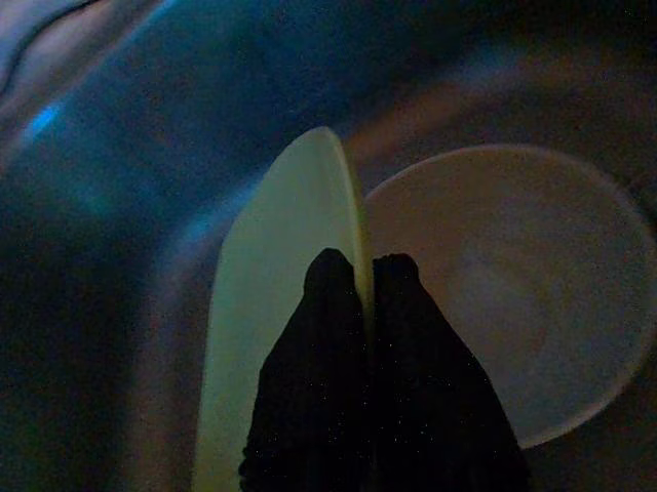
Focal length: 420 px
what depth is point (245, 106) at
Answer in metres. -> around 0.308 metres
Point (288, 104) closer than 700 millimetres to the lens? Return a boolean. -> true
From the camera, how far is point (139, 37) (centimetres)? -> around 26.8 centimetres
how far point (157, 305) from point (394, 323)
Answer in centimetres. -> around 33.5 centimetres
